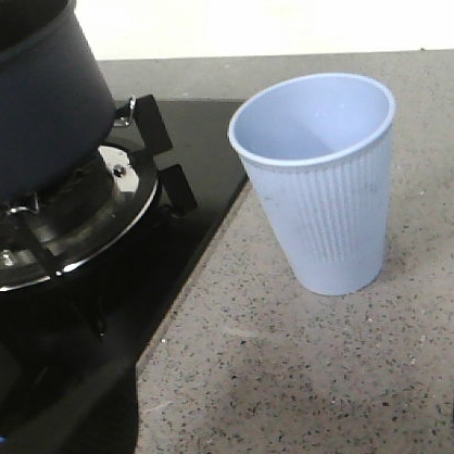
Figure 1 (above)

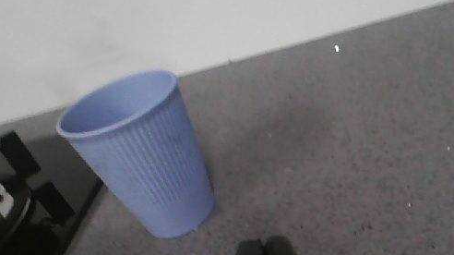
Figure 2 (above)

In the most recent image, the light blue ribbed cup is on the left.
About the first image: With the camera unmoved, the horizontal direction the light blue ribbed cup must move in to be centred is left.
